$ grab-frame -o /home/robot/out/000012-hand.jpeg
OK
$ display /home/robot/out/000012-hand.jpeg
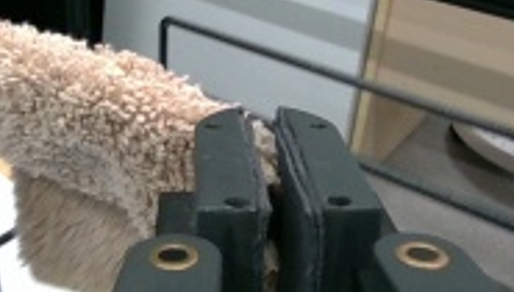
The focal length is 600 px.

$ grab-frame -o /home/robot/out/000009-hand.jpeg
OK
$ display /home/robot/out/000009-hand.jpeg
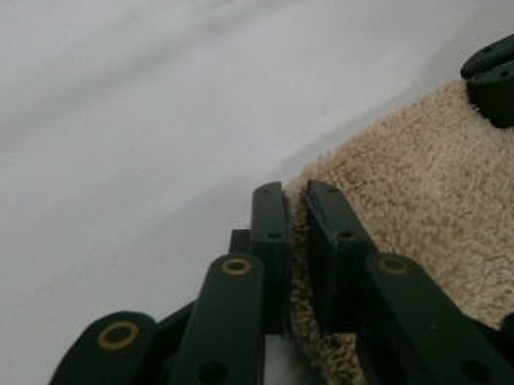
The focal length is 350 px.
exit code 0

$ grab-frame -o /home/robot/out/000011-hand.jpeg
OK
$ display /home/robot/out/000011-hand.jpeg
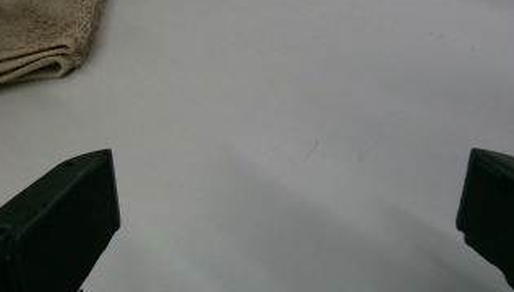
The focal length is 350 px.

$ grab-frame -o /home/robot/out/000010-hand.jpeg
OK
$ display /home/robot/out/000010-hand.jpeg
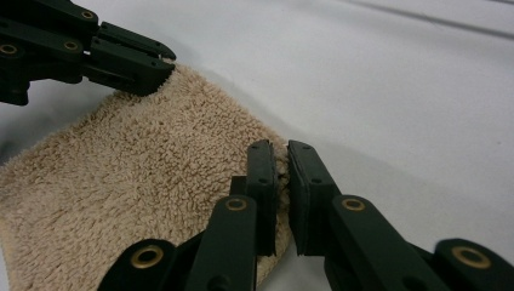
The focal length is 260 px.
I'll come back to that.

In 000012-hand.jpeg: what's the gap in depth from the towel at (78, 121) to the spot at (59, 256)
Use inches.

1.0 inches

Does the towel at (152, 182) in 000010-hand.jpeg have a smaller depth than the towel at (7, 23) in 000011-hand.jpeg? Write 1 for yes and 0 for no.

1

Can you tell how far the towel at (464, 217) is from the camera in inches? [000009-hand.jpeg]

3.9 inches

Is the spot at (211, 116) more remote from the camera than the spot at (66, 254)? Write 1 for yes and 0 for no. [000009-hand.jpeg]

1

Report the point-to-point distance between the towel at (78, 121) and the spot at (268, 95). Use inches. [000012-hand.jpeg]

59.7 inches

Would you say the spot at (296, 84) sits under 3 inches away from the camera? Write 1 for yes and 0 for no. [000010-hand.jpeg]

0

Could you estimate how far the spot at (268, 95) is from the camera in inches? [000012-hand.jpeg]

65.3 inches

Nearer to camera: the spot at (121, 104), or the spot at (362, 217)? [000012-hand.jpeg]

the spot at (362, 217)

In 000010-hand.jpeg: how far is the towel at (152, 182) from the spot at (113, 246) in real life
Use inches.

1.0 inches

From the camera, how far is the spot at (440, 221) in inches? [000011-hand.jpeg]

4.8 inches

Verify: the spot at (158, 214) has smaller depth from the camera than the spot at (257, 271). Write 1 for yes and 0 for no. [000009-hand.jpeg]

0

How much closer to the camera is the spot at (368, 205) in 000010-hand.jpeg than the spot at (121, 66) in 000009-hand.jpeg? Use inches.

2.5 inches

